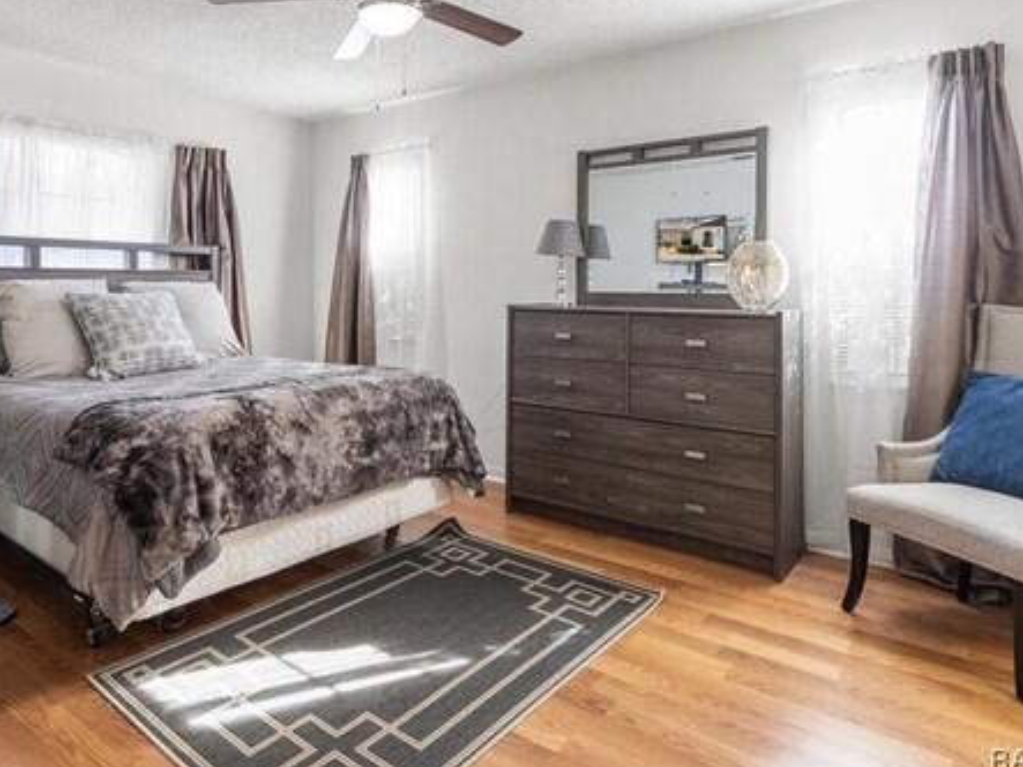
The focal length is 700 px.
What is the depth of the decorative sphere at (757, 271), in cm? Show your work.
Edge pixels: (756, 239), (756, 313)
True size ≈ 33.9 cm
Size in the image = 313 - 239 = 74 px
Depth = focal length × true size / size in the image = 700 × 33.9 / 74 = 320.7 cm
